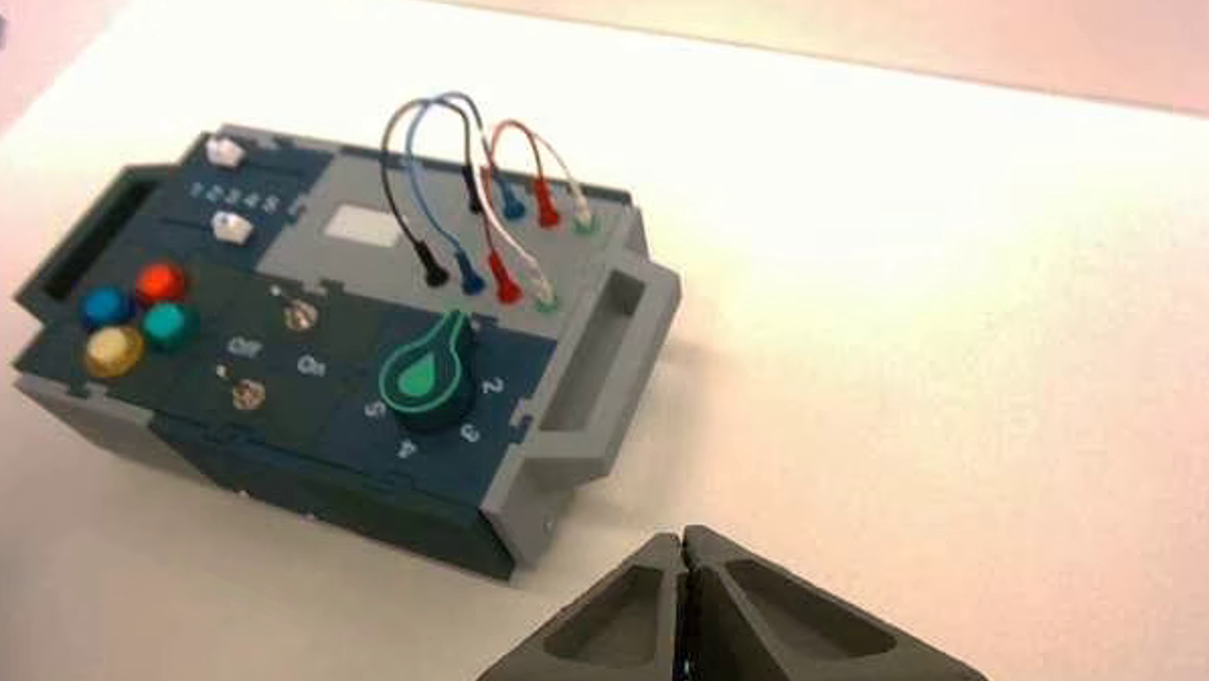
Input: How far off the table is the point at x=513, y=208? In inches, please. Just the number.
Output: 3.7
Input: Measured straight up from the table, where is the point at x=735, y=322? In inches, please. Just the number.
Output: 0.0
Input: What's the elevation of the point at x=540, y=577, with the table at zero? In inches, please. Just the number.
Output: 0.0
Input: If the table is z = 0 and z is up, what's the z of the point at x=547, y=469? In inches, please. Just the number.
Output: 3.0
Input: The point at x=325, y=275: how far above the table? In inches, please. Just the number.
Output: 3.5
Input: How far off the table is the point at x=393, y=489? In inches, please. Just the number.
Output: 3.5
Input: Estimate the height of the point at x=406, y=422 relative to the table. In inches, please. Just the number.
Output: 3.8
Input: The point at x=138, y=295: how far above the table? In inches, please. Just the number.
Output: 3.6
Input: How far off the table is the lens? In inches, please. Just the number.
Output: 17.6
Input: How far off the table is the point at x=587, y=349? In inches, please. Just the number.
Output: 3.2
